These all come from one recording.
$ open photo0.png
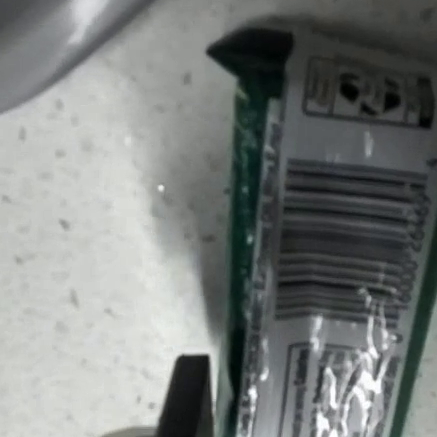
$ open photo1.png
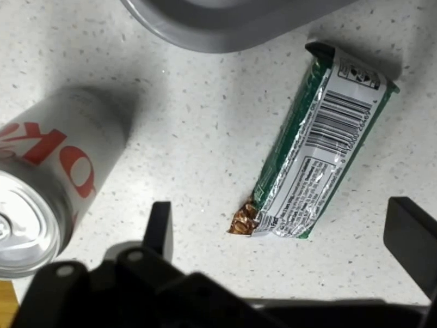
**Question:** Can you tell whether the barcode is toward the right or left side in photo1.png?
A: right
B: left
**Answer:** A

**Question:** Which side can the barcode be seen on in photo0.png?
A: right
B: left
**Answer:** A

